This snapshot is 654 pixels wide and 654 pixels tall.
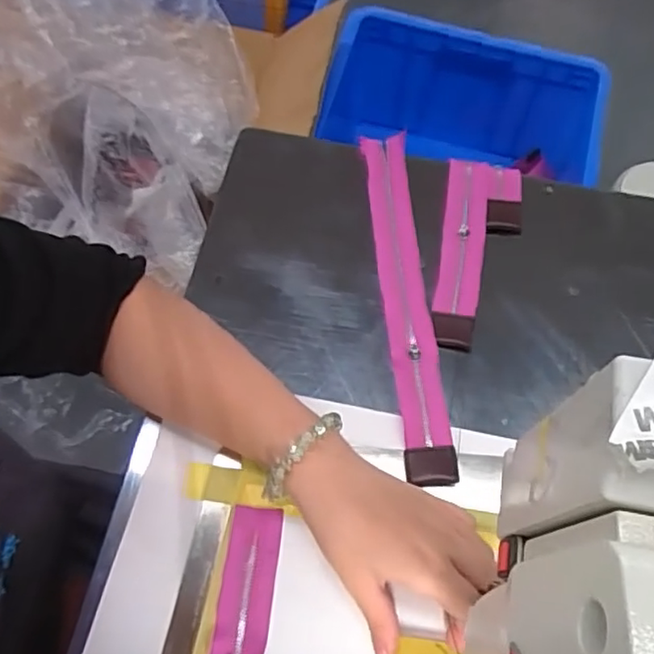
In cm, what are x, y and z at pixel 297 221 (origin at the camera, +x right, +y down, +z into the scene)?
(-2.3, -8.5, 50.0)

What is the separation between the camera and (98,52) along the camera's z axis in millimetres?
784

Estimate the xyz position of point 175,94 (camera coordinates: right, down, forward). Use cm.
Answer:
(-17.8, -27.5, 74.6)

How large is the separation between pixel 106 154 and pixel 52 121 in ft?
0.260

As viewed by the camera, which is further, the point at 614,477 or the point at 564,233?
the point at 564,233

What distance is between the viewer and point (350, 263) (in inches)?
18.96

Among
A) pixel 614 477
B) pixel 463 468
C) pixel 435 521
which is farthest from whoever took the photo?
pixel 463 468

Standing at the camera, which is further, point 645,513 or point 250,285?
point 250,285

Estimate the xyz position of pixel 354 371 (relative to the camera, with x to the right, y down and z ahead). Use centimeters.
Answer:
(2.0, 3.2, 44.0)

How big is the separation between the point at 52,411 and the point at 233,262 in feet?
0.945

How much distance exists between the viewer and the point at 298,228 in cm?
49.8

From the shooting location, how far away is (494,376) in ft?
1.453

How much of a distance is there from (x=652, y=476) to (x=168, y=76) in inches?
29.39

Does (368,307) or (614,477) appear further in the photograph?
(368,307)

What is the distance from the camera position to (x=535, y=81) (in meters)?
0.860

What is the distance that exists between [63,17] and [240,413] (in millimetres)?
642

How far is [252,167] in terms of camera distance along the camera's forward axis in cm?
52.3

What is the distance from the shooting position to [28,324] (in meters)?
0.359

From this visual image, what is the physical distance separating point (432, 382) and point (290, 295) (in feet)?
0.416

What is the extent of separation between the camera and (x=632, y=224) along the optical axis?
19.35 inches

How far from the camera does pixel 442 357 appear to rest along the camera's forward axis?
0.447 m

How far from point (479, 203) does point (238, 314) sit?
0.215 m

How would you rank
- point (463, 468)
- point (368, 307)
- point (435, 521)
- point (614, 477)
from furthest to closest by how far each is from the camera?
point (368, 307) → point (463, 468) → point (435, 521) → point (614, 477)
